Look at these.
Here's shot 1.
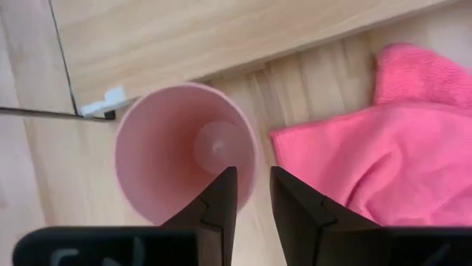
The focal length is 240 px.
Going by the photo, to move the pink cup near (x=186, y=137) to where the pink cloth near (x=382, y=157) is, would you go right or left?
right

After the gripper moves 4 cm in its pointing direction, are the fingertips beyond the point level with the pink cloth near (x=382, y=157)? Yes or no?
no

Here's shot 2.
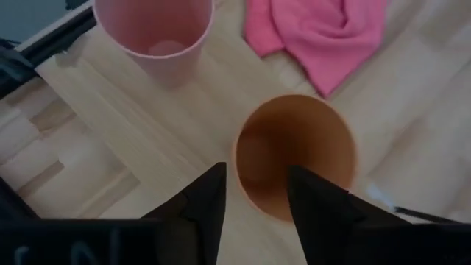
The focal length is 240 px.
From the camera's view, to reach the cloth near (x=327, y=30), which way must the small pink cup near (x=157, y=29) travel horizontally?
right

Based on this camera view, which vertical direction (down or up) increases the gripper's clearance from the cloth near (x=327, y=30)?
down

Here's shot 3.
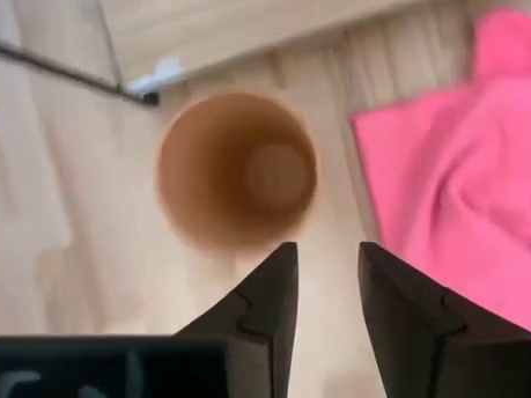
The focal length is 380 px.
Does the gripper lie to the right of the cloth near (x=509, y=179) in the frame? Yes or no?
no

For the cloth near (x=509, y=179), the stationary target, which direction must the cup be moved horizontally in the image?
right

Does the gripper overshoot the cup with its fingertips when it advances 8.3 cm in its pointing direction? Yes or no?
no

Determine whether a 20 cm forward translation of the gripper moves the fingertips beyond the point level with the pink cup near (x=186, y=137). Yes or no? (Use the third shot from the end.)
yes

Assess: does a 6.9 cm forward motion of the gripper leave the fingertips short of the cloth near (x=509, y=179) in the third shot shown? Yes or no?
yes

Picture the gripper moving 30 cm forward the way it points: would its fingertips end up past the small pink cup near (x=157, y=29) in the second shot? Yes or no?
yes

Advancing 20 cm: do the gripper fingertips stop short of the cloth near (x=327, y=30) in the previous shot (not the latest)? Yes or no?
yes

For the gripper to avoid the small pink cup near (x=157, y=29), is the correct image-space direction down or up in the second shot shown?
down

